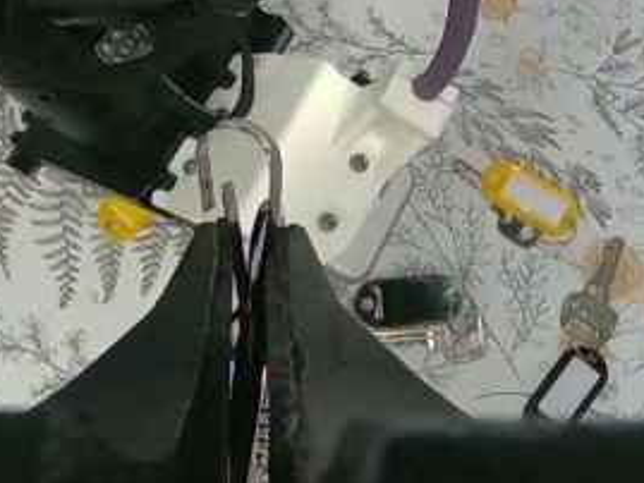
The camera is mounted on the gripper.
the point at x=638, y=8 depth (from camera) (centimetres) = 48.0
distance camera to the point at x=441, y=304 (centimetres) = 43.1
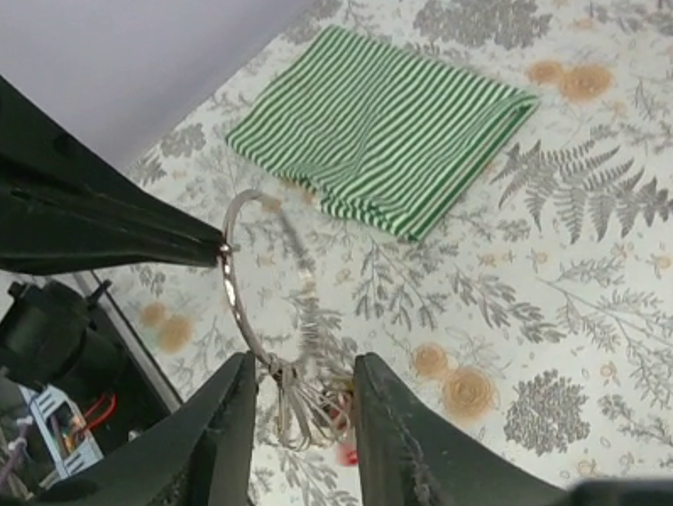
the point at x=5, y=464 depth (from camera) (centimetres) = 60.5
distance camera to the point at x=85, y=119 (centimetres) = 80.4
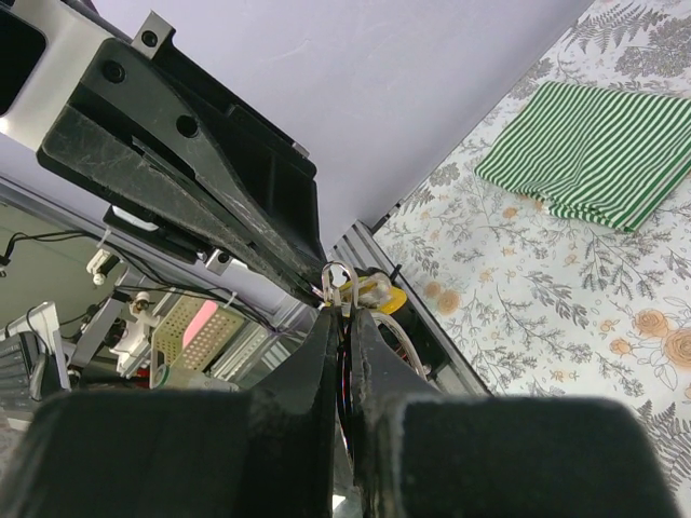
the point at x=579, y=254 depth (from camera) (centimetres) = 52.1
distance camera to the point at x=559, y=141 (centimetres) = 60.6
